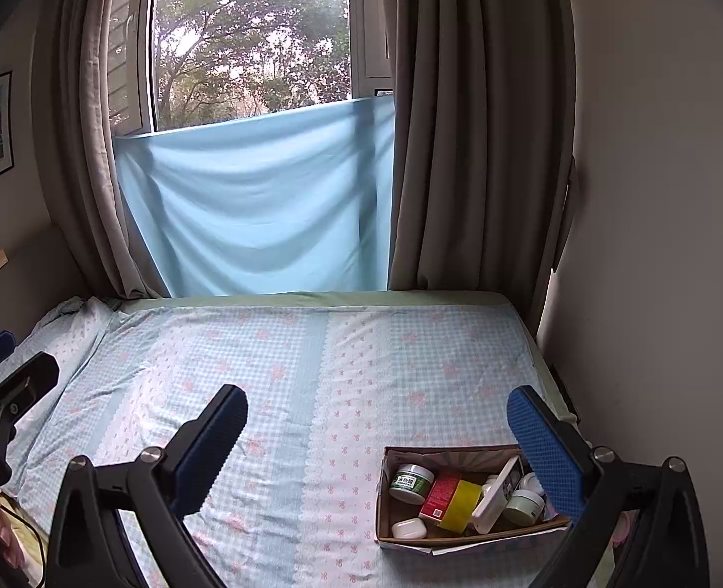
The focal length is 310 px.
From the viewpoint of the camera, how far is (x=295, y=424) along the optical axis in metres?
0.634

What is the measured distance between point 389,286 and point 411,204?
321mm

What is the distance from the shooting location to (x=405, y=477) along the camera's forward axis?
451 millimetres

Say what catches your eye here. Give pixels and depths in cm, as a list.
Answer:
- cardboard box [410, 542]: 33.4 cm
- bed [295, 359]: 80.0 cm

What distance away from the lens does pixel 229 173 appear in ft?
3.400

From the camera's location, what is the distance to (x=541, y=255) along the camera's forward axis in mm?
891

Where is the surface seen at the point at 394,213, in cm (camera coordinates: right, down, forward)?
(10.3, -25.1, 93.7)

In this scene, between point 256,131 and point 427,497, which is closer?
point 427,497

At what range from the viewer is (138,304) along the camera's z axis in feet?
3.444

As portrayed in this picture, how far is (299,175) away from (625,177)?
3.389 ft

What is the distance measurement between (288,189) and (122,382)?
0.890 meters

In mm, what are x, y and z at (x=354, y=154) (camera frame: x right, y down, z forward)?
(-27, -488, 1000)

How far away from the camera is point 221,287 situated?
1.317 metres

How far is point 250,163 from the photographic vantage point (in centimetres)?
101.9

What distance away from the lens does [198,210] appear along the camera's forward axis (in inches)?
44.07

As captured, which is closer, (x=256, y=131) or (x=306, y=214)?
(x=256, y=131)

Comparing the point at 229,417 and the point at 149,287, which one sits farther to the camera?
the point at 149,287

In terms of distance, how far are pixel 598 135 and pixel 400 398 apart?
0.879m
